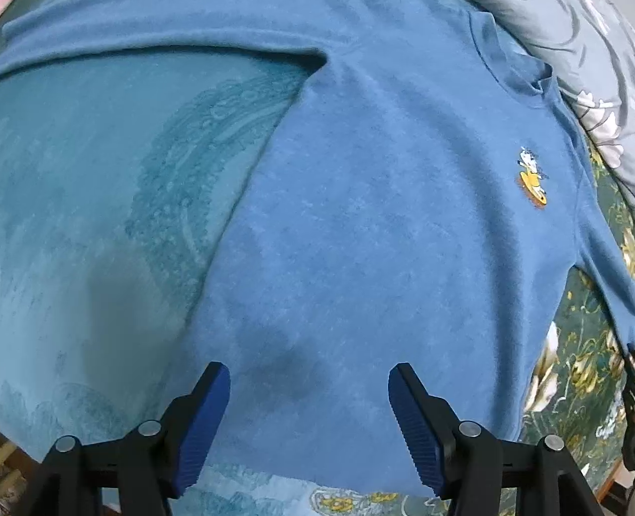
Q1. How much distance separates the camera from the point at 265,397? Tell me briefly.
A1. I'd say 19.0cm.

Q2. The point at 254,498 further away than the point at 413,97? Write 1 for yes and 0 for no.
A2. 0

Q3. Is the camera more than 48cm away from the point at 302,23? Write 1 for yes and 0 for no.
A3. 0

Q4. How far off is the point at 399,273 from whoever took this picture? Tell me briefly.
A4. Maybe 21.8cm.

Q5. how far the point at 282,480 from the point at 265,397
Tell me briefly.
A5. Best guess: 7.1cm.

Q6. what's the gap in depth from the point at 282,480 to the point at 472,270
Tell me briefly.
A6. About 5.3cm further away.

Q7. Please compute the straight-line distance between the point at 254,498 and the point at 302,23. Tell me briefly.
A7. Roughly 37.8cm.

